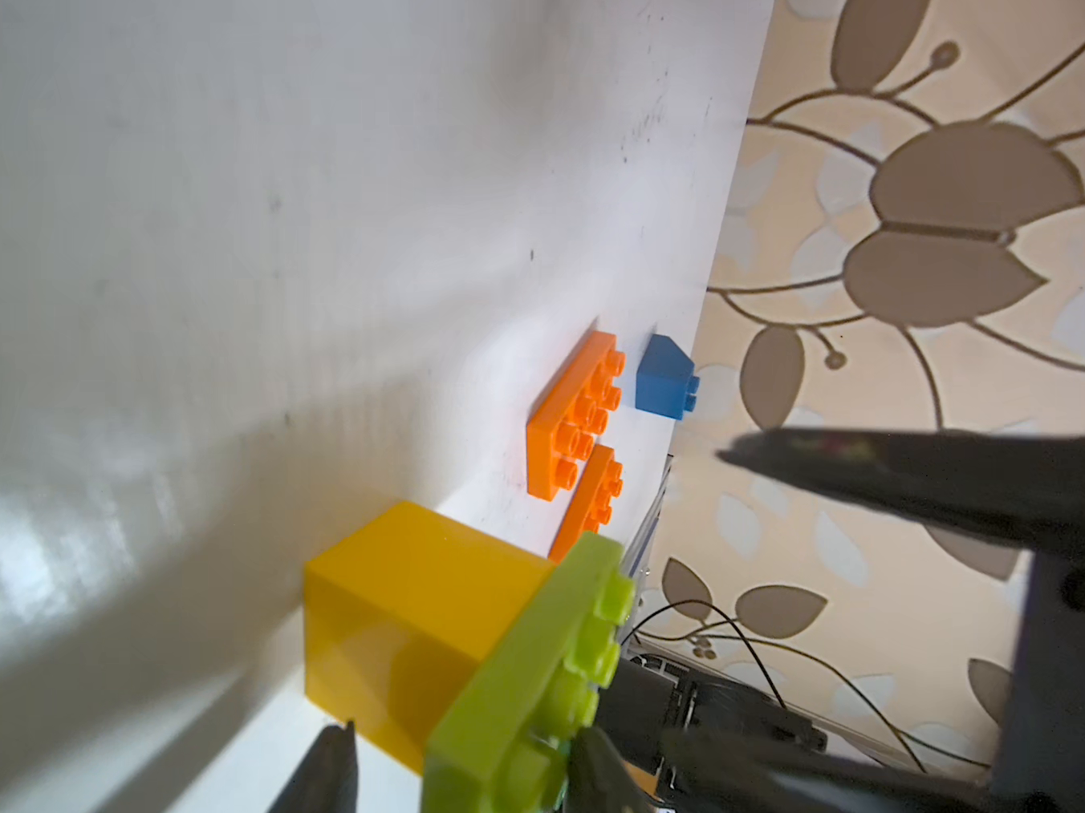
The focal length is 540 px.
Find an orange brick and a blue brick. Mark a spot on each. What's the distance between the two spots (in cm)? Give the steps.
Orange brick: pixel (569, 420), depth ≈ 18.8 cm
Blue brick: pixel (665, 374), depth ≈ 30.9 cm
Offset across the image ≈ 8.5 cm
Depth offset = 30.9 − 18.8 = 12.1 cm
Total distance = √(offset across the image² + depth offset²) = √(8.5² + 12.1²) = 14.8 cm
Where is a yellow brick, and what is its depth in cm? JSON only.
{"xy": [419, 590], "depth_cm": 9.6}
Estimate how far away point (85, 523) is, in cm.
6.2
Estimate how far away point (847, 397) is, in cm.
52.8
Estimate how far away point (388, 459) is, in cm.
11.2
